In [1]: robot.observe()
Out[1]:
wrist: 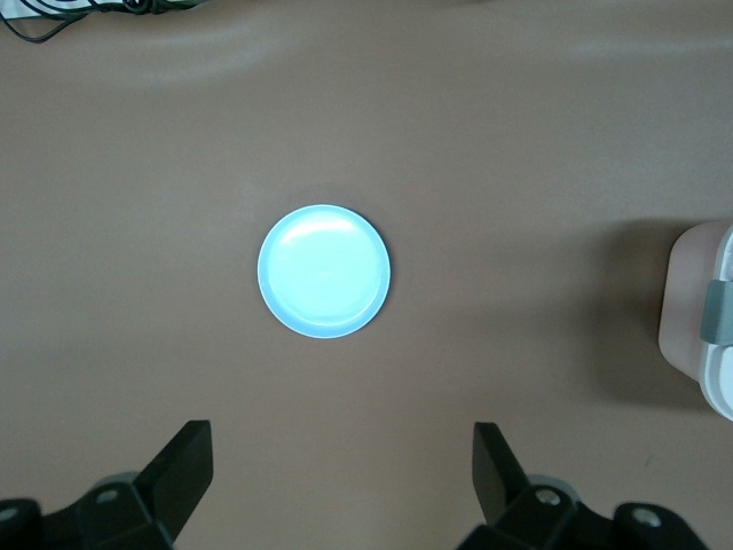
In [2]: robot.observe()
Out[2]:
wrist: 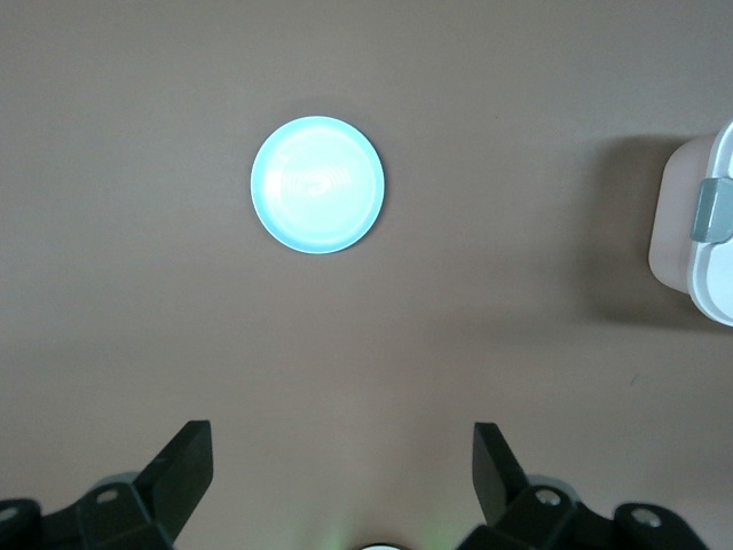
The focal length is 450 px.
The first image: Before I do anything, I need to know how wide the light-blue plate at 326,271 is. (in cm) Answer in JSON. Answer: {"value_cm": 18.8}
